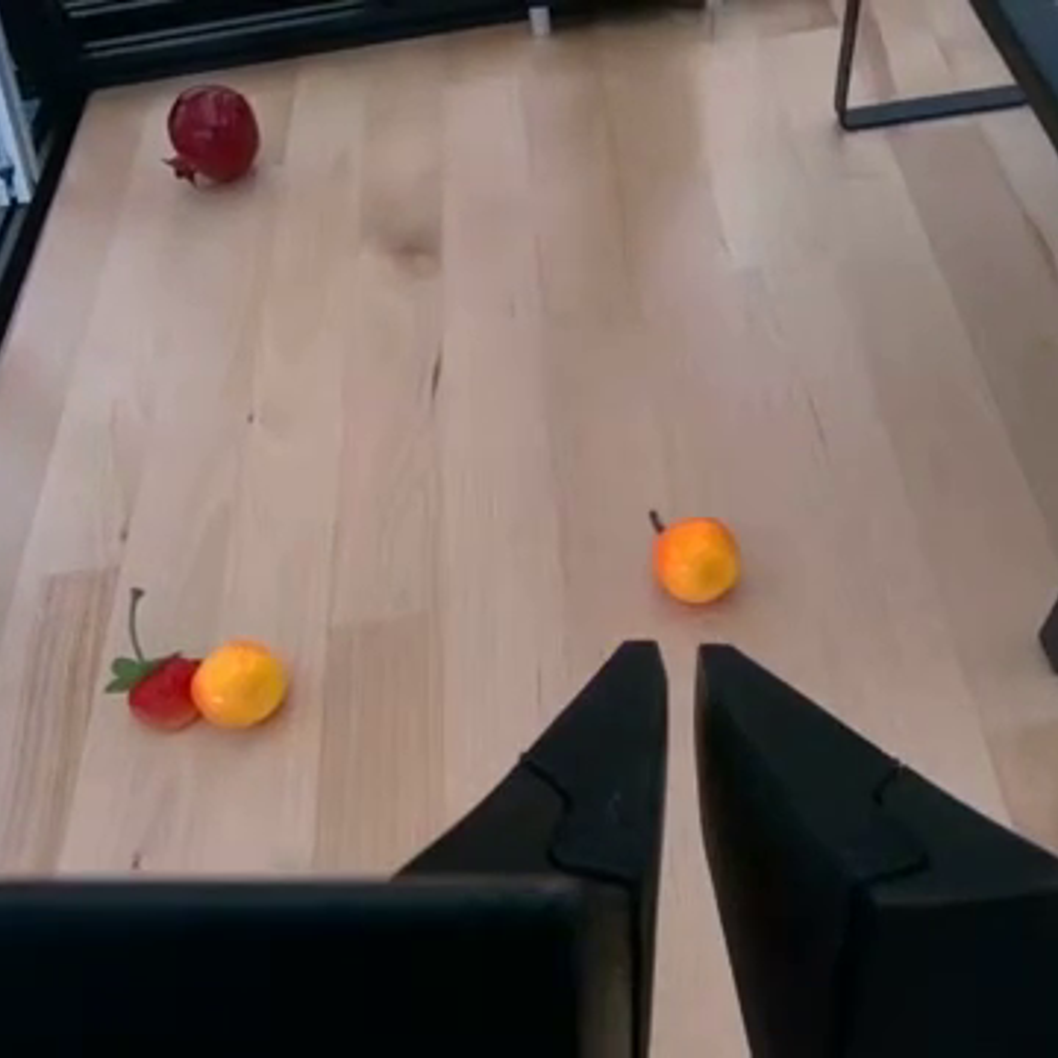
- the loose fruit located at [695, 559] z distance from camera: 13.6 inches
- width (the loose fruit located at [695, 559]): 1.3 inches
